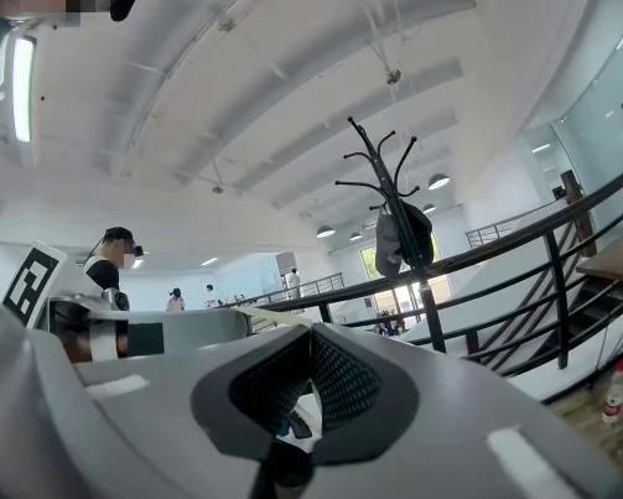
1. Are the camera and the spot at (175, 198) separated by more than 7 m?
No.
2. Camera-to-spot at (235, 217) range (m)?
4.47 m.
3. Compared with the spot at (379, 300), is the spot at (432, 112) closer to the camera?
Yes.
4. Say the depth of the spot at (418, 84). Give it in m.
2.26 m.
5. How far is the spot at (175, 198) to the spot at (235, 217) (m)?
1.50 m.
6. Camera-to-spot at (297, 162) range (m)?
3.91 m.
